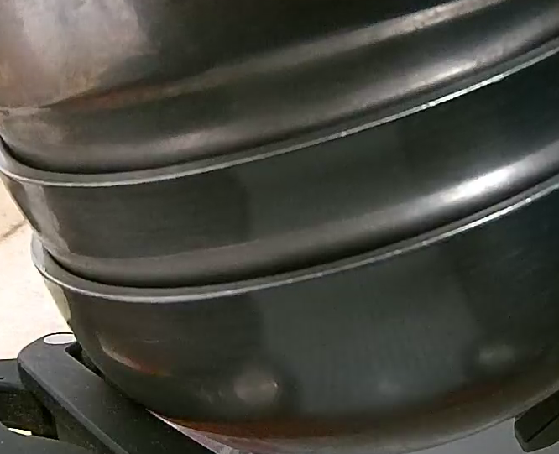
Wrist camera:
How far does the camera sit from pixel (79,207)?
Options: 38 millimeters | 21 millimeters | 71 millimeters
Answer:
71 millimeters
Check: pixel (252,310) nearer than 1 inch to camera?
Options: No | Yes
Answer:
No
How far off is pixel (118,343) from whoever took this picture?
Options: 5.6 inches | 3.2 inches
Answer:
3.2 inches
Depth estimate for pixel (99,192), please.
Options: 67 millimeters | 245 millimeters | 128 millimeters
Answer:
67 millimeters
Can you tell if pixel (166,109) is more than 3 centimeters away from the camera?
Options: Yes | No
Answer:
Yes
